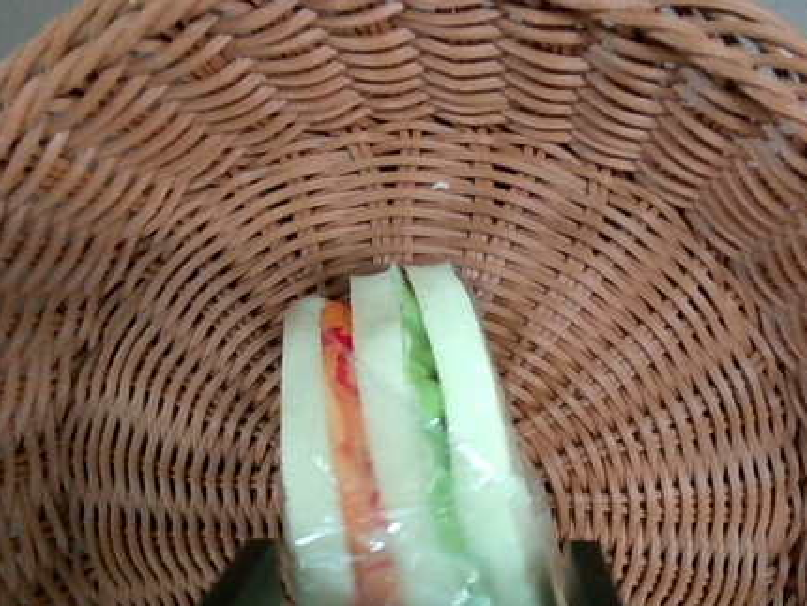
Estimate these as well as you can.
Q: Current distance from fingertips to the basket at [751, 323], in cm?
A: 10.9
